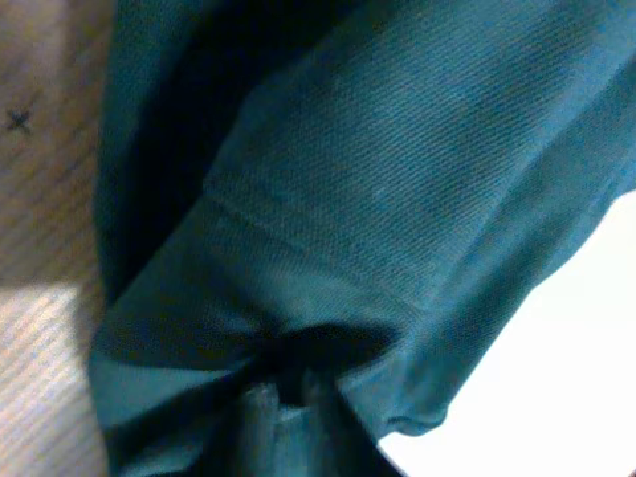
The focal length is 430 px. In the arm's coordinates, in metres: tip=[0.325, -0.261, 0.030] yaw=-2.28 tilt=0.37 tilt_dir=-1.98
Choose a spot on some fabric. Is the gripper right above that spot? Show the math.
Fabric: pixel (374, 154)
Spot straight below the gripper: (279, 377)
Gap right in the image ≈ 0.015 m
Gap up in the image ≈ 0.051 m
Image right, in the arm's axes = (cos(yaw), sin(yaw)) = (cos(-2.28), sin(-2.28)) = (-0.651, -0.759)
Image up, in the arm's axes = (-sin(yaw), cos(yaw)) = (0.759, -0.651)
Move = gap right * image right + gap up * image up = 0.015 * (-0.651, -0.759) + 0.051 * (0.759, -0.651) = (0.029, -0.045) m
New position = tip + move = (0.325, -0.261) + (0.029, -0.045) = (0.354, -0.306) m
Distance to move = sqrt(0.029^2 + (-0.045)^2) = 0.054 m
Lined up (within 0.02 m)? 0.054 >= 0.02, so no
